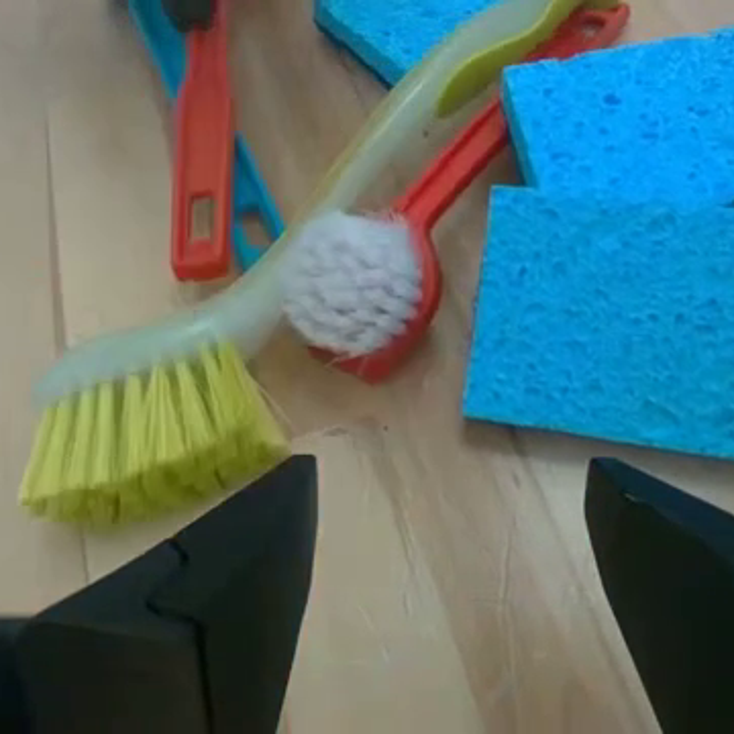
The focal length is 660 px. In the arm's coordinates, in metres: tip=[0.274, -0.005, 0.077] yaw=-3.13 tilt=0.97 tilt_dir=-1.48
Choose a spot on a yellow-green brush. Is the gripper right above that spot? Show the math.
Yellow-green brush: pixel (155, 416)
Where the gripper would land: (464, 615)
Gap right in the image: about -0.080 m
Gap up in the image: about 0.043 m
Image right, in the arm's axes = (cos(yaw), sin(yaw)) = (cos(-3.13), sin(-3.13)) = (-1.000, -0.012)
Image up, in the arm's axes = (-sin(yaw), cos(yaw)) = (0.012, -1.000)
Move = gap right * image right + gap up * image up = -0.080 * (-1.000, -0.012) + 0.043 * (0.012, -1.000) = (0.081, -0.042) m
Goal = tip + move = (0.274, -0.005) + (0.081, -0.042) = (0.355, -0.047) m
Distance to move = sqrt(0.081^2 + (-0.042)^2) = 0.091 m
Lined up (within 0.02 m)? 0.091 >= 0.02, so no
